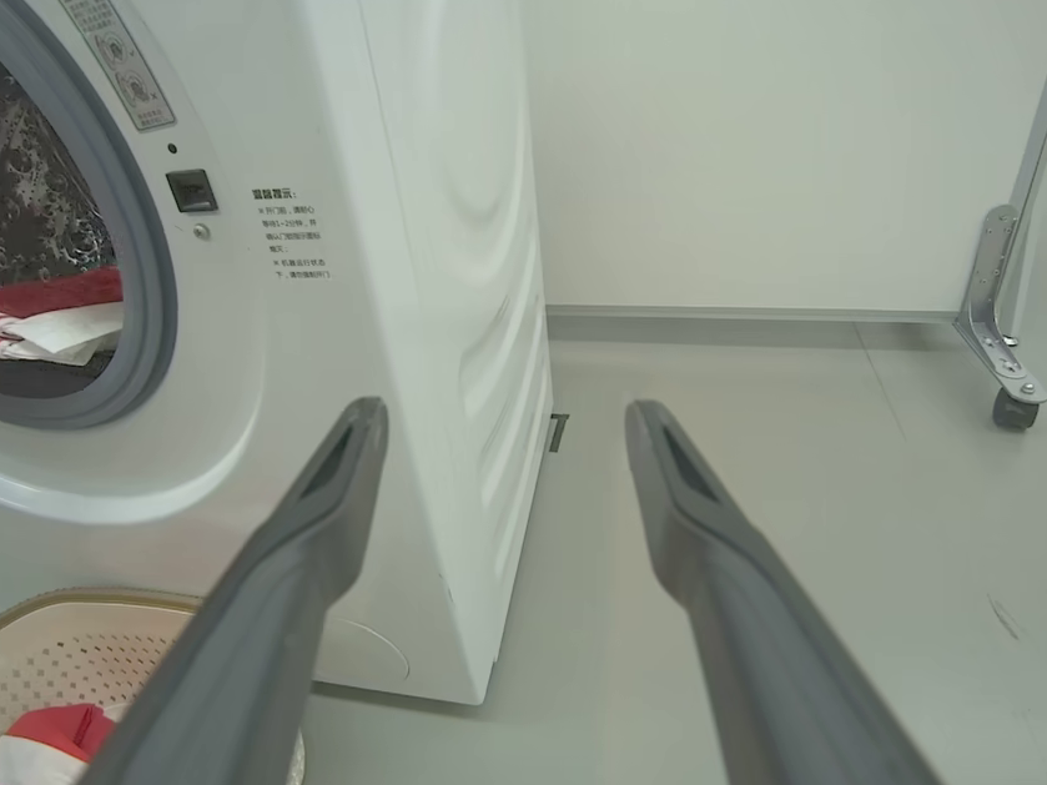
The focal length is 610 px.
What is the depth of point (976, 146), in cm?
70.6
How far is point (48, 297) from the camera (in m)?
0.38
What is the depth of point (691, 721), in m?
0.50
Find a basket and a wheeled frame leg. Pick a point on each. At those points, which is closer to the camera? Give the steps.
Basket: at (75, 645), depth ≈ 52.4 cm
Wheeled frame leg: at (1017, 399), depth ≈ 70.1 cm
Comparison: 52.4 < 70.1
Answer: basket
